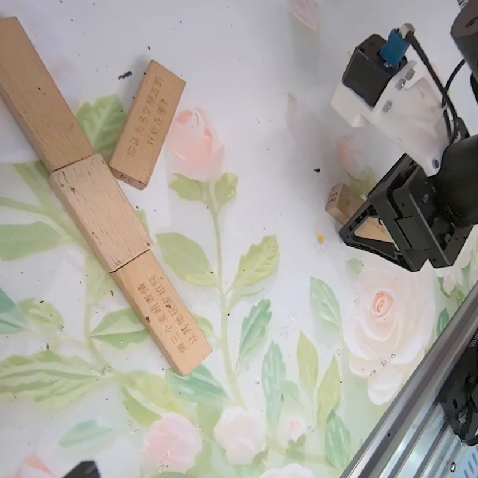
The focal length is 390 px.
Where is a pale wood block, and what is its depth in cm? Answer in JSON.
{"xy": [86, 187], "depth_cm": 22.1}
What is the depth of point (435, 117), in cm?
27.1
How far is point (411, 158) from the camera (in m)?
0.283
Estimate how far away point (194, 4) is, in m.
0.288
